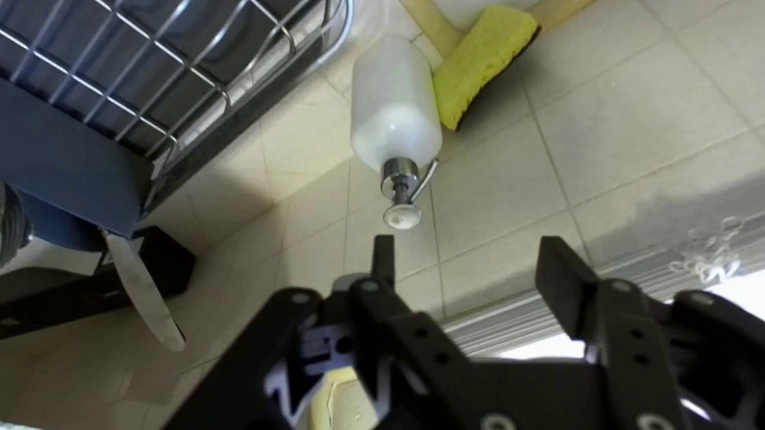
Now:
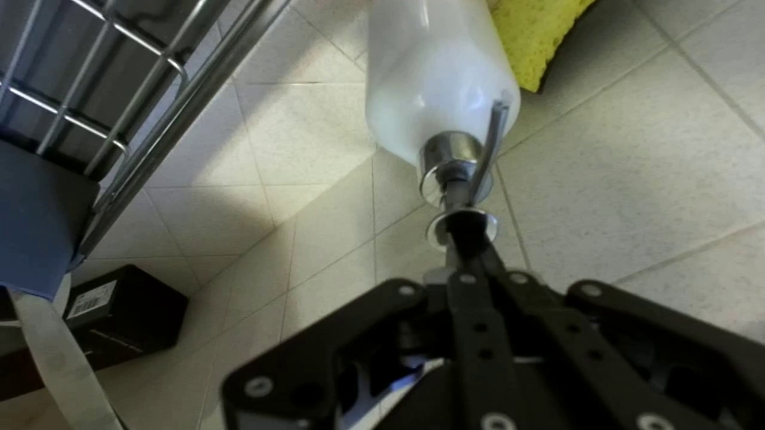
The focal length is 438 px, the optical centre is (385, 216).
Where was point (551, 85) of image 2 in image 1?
[465, 126]
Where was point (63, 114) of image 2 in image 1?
[139, 117]
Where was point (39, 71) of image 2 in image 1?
[126, 86]
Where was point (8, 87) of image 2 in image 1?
[107, 97]
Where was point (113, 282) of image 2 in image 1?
[141, 238]
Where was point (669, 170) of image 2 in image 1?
[513, 187]
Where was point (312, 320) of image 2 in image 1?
[300, 272]
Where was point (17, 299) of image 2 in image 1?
[107, 236]
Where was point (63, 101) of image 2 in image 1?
[141, 109]
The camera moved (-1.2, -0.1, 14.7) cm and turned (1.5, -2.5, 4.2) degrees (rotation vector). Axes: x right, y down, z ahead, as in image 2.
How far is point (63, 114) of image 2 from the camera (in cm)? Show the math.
In image 1: (139, 117)
Lens distortion: small
With the camera's turn undone = (139, 117) rotated by (-1.5, 2.5, -4.2) degrees = (159, 148)
Disparity in x = 159 - 63 = 96 px
Pixels from centre = 159 - 385 = -226 px
Depth = (focal length * move right - pixels from centre * move ahead) / disparity = (438 * (-1.2) - (-226) * 14.7) / 96 = (-525.6 - (-3322.2)) / 96 = 2796.6 / 96 = 29.1 cm
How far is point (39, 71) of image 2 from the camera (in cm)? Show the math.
In image 1: (126, 86)
Lens distortion: small
With the camera's turn undone = (126, 86) rotated by (-1.5, 2.5, -4.2) degrees = (145, 119)
Disparity in x = 145 - 39 = 106 px
Pixels from centre = 145 - 385 = -240 px
Depth = (focal length * move right - pixels from centre * move ahead) / disparity = (438 * (-1.2) - (-240) * 14.7) / 106 = (-525.6 - (-3528)) / 106 = 3002.4 / 106 = 28.3 cm
